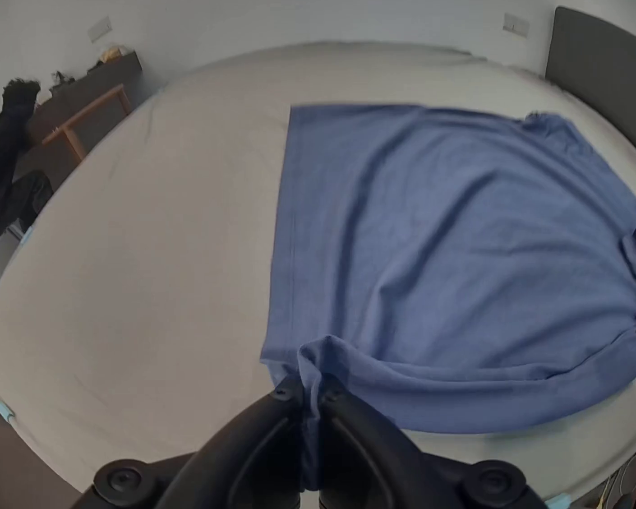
the spot at (x=308, y=321) depth value: 18.5 cm
the spot at (x=190, y=256) z distance from camera: 23.8 cm
distance from camera to the spot at (x=115, y=413): 14.6 cm
farther-by the spot at (x=494, y=201) vs the spot at (x=324, y=469): 16.1 cm
farther target (the spot at (x=142, y=429), the spot at (x=250, y=431)): The spot at (x=142, y=429)
real distance the spot at (x=190, y=256) to the spot at (x=494, y=201): 32.9 cm
